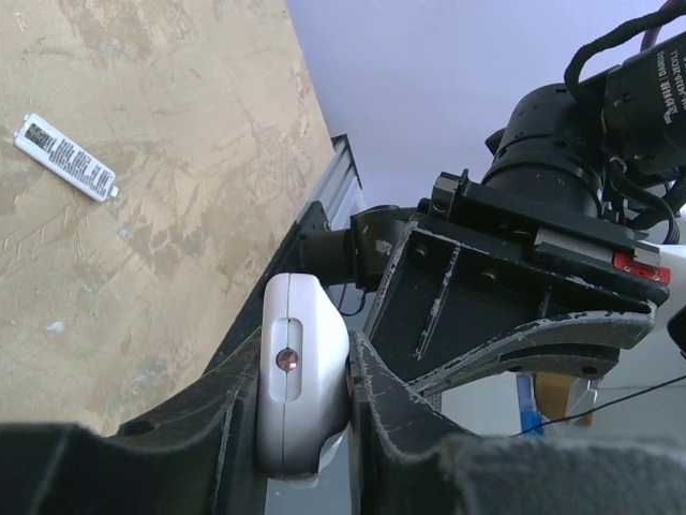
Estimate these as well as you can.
Input: Is the point at x=287, y=418 more in the foreground than the point at x=177, y=109?
Output: Yes.
Input: Is the point at x=190, y=330 more in the foreground than the point at x=121, y=391?
Output: No.
Input: Is the point at x=309, y=247 more in the foreground than the point at x=38, y=247?
Output: No.
Input: Work out how far the point at x=3, y=225 is from the camera's viewpoint. A rough figure will do.
Output: Around 9 inches.
Input: What distance separates the point at x=121, y=391 from the point at x=38, y=247? A rough figure will do.
Output: Around 4 inches.
